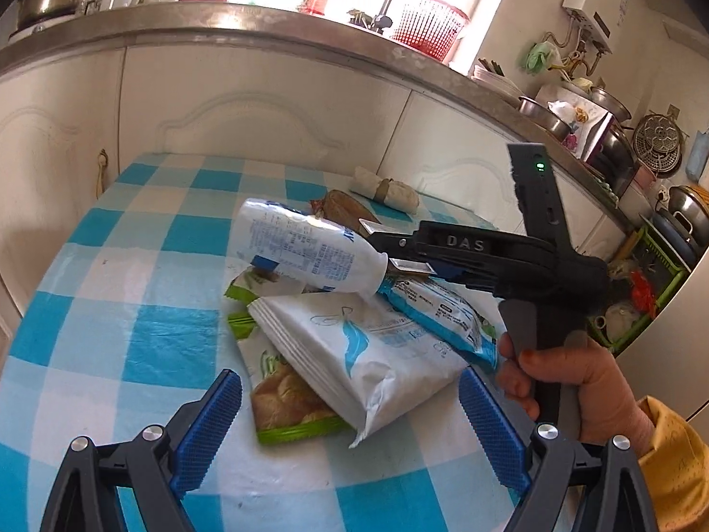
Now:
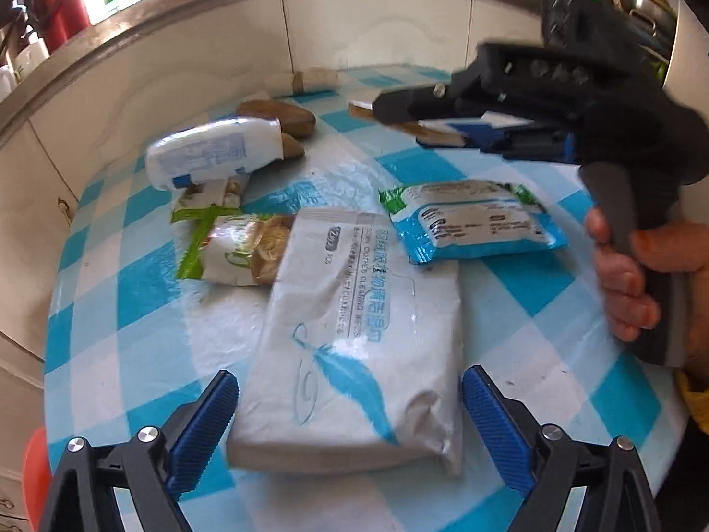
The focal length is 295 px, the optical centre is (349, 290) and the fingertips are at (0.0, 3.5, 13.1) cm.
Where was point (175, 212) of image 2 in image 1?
[233, 286]
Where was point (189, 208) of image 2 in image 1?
[252, 292]
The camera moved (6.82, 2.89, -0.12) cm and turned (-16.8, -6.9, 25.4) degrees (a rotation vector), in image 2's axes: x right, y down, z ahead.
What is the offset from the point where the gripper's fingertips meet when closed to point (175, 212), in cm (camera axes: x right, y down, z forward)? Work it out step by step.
In image 1: (233, 286)
Lens distortion: too large to triangulate
Estimated depth ≈ 17.9 cm
Right of the camera ≈ -12.4 cm
Down from the camera ≈ -5.6 cm
Offset = (right, down, depth) − fingertips = (-12.4, -5.6, 17.9) − (0.0, 3.5, 13.1) = (-12.4, -9.1, 4.8) cm
If I closed now, would that point be between the fingertips? no
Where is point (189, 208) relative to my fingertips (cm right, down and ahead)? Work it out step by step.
In image 1: (252, 292)
Lens distortion: too large to triangulate
Estimated depth ≈ 17.8 cm
Right of the camera ≈ -11.1 cm
Down from the camera ≈ -5.7 cm
Offset = (right, down, depth) − fingertips = (-11.1, -5.7, 17.8) − (0.0, 3.5, 13.1) = (-11.1, -9.2, 4.7) cm
If I closed now, would that point be between the fingertips? no
